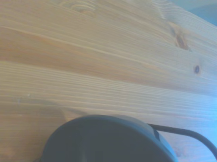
Q: Tell me which of the spot at <127, 110> and the spot at <17, 39> sits nearer to the lens.
(A) the spot at <17, 39>
(B) the spot at <127, 110>
A: A
Q: Tell me which of the spot at <71, 36> and the spot at <205, 17> sits nearer to the lens.
(A) the spot at <205, 17>
(B) the spot at <71, 36>
A: B
Q: Tell me which of the spot at <212, 45> and the spot at <158, 104> sits nearer to the lens.
(A) the spot at <158, 104>
(B) the spot at <212, 45>
A: A
Q: please estimate depth for the spot at <144, 98>
(A) 159 millimetres
(B) 306 millimetres
(C) 586 millimetres
(D) 1125 millimetres
A: B
